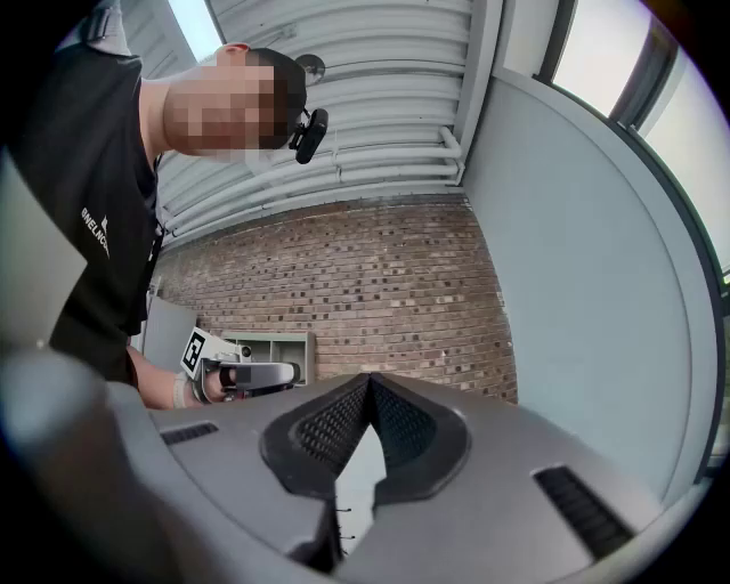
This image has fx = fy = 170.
Question: Camera distance of the point at (421, 200) in m?
Answer: 1.443m.

Question: Which has the larger depth value, the point at (460, 163) or the point at (235, 233)?
Answer: The point at (235, 233).

Question: Could you work out the distance between the point at (382, 313) and the point at (387, 420) in m?
Answer: 1.073m.

Question: Estimate the true distance between the point at (235, 233) and the point at (460, 163). Answer in m.
Answer: 2.337m.

Question: how much further is the point at (497, 290) than the point at (387, 420) from the cam
Answer in m.
Answer: 1.015m.

Question: Along the viewing direction, how far away is the point at (382, 313) in m?
Answer: 1.153m.

